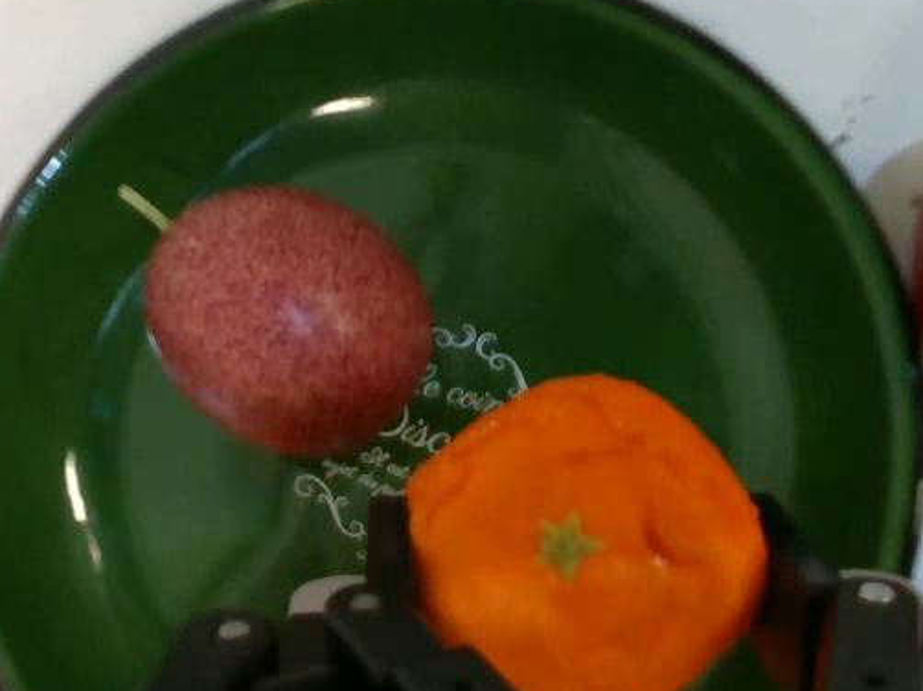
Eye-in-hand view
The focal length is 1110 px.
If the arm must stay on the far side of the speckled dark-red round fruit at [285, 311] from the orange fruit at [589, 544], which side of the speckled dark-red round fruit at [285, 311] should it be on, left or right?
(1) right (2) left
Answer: 2
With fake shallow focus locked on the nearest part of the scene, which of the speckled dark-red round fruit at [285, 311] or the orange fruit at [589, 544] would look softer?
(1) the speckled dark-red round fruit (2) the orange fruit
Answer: 1
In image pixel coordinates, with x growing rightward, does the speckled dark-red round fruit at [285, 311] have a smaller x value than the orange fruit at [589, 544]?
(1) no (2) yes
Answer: 2
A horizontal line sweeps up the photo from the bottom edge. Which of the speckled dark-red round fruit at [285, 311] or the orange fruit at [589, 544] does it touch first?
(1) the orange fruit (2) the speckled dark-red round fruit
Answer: 1
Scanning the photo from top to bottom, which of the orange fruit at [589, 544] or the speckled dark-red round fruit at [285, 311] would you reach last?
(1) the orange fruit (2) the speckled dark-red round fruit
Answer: 1
